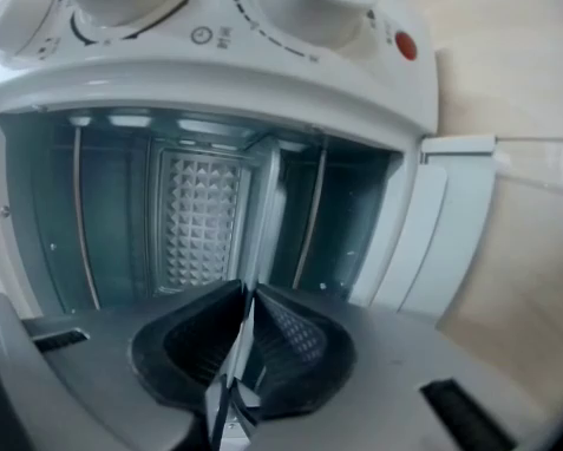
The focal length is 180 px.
**Question:** Using depth, how far is the spot at (x=390, y=185) from the spot at (x=221, y=159)?
**Answer:** approx. 22.2 cm

**Question:** So how far away from us is the spot at (x=390, y=185) in this picture?
**Answer:** approx. 8.1 cm

**Question:** What distance is the spot at (x=195, y=157) from the camera at?
**Answer:** approx. 22.3 cm

**Question:** Figure out whether the spot at (x=346, y=252) or the spot at (x=221, y=159) is nearer the camera.
**Answer:** the spot at (x=346, y=252)

